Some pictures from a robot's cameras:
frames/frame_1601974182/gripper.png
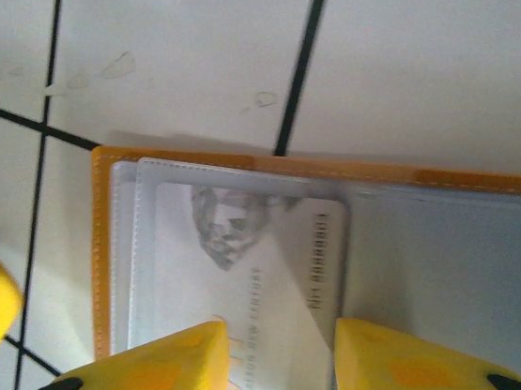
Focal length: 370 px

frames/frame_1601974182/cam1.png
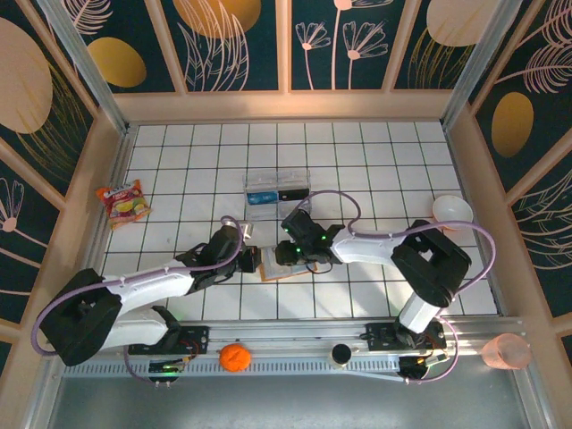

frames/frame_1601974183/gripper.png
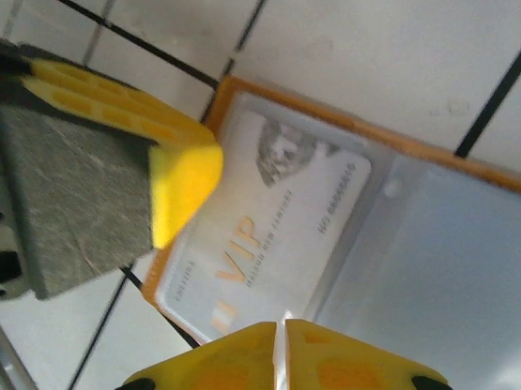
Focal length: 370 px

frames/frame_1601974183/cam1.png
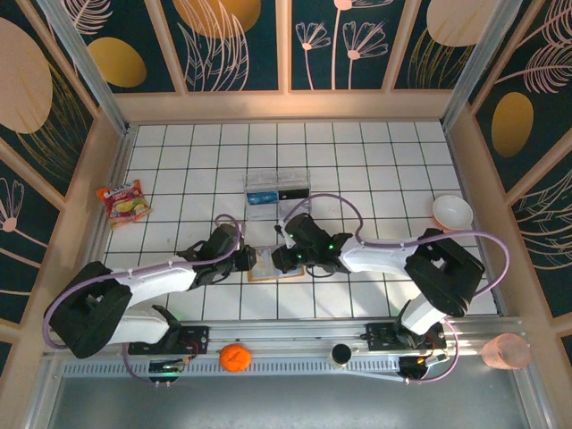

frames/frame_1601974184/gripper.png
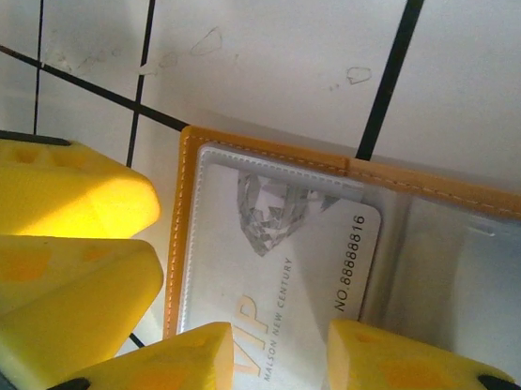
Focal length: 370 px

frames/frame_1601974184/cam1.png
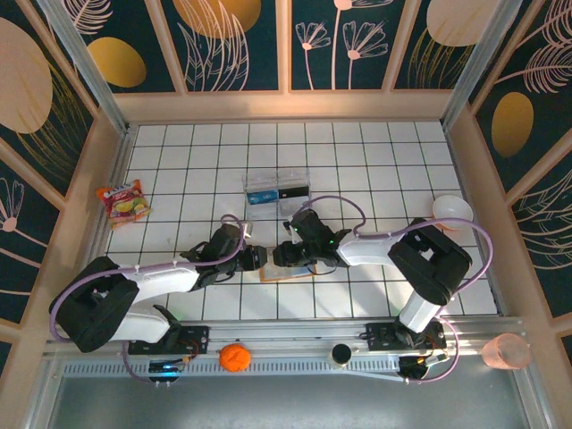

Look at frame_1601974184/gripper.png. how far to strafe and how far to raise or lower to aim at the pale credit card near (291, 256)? Right 0.003m; up 0.016m.
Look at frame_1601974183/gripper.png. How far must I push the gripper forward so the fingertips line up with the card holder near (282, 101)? 0.080m.
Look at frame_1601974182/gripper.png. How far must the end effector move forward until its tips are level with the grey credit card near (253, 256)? 0.017m.
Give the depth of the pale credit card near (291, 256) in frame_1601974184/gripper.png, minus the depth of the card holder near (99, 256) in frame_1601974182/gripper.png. -0.037m.
